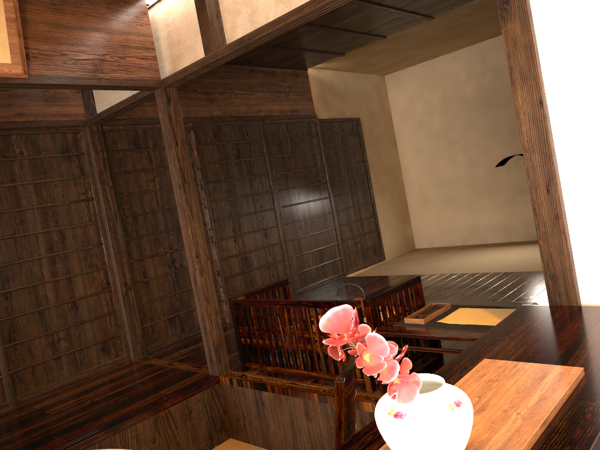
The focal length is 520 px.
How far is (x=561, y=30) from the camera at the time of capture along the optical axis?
1.85 m

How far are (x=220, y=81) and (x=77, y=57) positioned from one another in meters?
2.37

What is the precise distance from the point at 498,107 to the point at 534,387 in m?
6.04

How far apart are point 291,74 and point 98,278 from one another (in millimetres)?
3267

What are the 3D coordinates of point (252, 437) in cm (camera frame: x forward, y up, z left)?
(340, -149, 31)

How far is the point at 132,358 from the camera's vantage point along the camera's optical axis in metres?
4.38

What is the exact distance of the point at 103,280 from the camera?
431cm

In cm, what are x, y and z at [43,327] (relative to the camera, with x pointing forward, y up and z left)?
(394, -89, 195)

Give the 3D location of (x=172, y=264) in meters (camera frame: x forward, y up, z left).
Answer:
(4.80, -0.50, 1.18)

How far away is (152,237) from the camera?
4684mm

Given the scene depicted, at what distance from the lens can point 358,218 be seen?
272 inches

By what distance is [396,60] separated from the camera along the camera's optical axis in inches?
272

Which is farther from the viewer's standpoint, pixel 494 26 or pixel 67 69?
pixel 494 26

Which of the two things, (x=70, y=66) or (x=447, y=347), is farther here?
(x=447, y=347)

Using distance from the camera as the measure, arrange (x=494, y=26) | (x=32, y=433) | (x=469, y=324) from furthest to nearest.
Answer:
(x=494, y=26)
(x=32, y=433)
(x=469, y=324)

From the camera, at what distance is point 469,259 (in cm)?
626

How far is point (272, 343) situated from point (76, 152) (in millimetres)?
2330

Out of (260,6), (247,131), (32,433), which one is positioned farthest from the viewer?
(247,131)

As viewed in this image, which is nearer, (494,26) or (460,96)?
(494,26)

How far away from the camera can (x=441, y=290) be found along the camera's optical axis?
4828 millimetres

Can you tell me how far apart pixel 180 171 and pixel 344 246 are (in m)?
3.47

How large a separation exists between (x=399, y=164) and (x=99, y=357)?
5.10 m

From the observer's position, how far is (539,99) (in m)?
1.91
